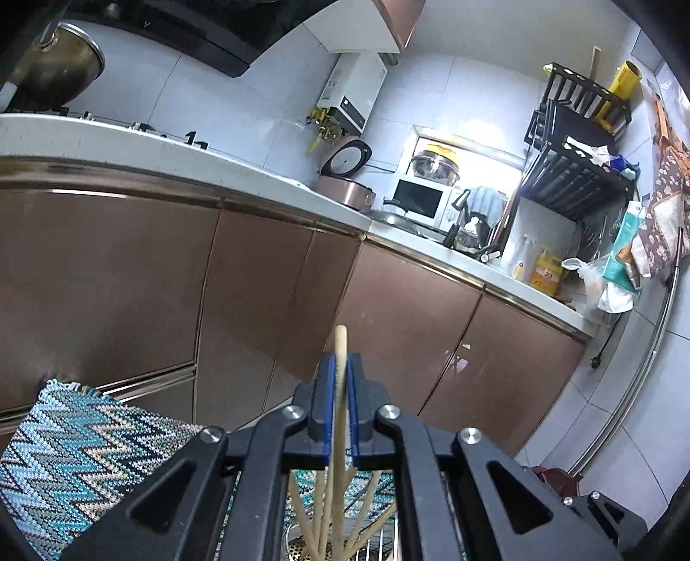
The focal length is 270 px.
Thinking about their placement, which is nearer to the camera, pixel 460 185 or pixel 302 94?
pixel 302 94

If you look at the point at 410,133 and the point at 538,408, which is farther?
the point at 410,133

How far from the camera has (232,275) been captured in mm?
471

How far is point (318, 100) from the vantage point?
1108 millimetres

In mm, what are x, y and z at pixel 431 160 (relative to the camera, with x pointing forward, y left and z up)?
(1252, -487, 705)

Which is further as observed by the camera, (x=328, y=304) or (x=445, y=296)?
(x=328, y=304)

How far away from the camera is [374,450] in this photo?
70 mm

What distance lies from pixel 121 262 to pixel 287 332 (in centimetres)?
52.4

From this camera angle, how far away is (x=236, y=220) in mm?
424

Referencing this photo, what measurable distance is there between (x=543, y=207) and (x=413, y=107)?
0.955 m

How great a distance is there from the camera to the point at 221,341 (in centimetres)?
51.2

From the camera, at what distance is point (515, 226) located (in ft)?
3.692

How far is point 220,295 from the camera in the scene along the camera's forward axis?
463mm

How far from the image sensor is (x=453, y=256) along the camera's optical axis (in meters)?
0.784

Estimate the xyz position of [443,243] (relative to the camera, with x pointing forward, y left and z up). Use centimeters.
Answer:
(85.2, -35.2, 16.3)

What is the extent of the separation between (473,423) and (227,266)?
918 mm

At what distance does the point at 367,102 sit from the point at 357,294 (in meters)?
1.125
